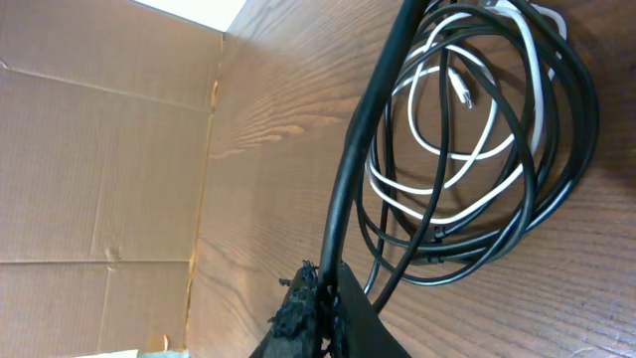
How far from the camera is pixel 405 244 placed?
21.8 centimetres

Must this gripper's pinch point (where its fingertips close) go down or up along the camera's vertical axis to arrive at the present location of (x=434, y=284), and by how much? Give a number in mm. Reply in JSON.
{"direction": "down", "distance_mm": 30}

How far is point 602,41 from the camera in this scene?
14.5 cm

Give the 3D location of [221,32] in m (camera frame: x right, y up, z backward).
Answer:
(-0.244, 0.377, -0.834)

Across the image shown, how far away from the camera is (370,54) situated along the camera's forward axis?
0.292 metres

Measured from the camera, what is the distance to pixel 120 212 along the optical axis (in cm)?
71.9

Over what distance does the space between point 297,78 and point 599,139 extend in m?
0.334

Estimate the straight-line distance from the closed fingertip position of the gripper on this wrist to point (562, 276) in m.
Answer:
0.125

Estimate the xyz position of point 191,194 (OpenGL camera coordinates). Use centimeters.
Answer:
(-30.5, -4.2, -79.4)

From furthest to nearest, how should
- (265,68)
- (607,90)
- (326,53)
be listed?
(265,68)
(326,53)
(607,90)

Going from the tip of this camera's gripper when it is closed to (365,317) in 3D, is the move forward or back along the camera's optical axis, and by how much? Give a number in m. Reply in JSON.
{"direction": "back", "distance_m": 0.027}

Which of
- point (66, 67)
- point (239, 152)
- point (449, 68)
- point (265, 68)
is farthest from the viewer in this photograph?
point (66, 67)

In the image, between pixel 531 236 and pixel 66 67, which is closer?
pixel 531 236

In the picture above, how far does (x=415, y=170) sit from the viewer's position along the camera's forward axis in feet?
0.749

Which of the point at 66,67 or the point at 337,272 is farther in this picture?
the point at 66,67

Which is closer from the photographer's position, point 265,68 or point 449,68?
point 449,68

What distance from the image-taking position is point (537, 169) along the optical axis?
0.159 m

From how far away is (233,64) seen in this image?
721 mm

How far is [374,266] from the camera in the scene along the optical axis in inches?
9.62

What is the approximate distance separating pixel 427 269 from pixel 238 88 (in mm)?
556

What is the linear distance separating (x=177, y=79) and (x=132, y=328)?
59.4cm

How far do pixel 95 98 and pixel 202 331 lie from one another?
0.550m

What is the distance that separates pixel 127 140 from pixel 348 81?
0.615 m

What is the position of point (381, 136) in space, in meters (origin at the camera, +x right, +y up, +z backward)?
(0.054, 0.033, -0.264)

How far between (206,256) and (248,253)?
26.6 centimetres

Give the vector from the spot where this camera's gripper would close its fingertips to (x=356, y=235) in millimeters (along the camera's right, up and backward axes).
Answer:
(35, -15, -181)

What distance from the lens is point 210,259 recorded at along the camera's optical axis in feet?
2.222
